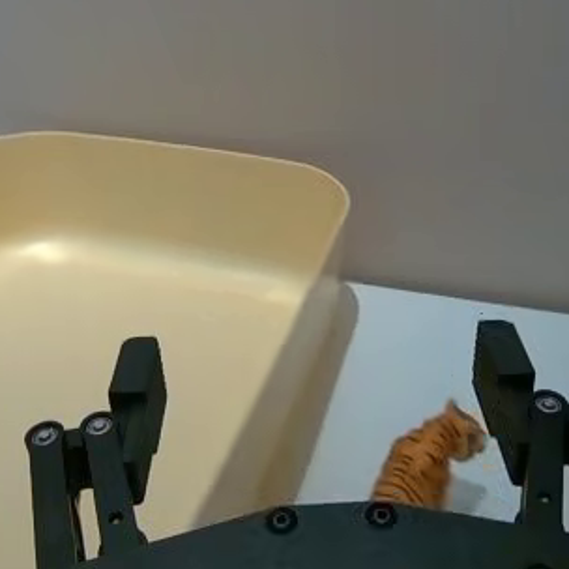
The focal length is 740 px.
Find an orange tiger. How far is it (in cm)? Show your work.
Position in the image: (412, 476)
Opposite edges: (396, 438), (450, 476)
Size in pixels = sqrt((450 - 396)**2 + (476 - 438)**2) = 66 px
Actual size ~ 2.5 cm
Distance from the camera = focal length * actual size / size in pixels = 740 * 2.5 / 66 = 28.0 cm
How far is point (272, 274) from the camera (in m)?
0.45
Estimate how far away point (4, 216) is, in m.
0.47
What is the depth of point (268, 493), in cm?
32.4
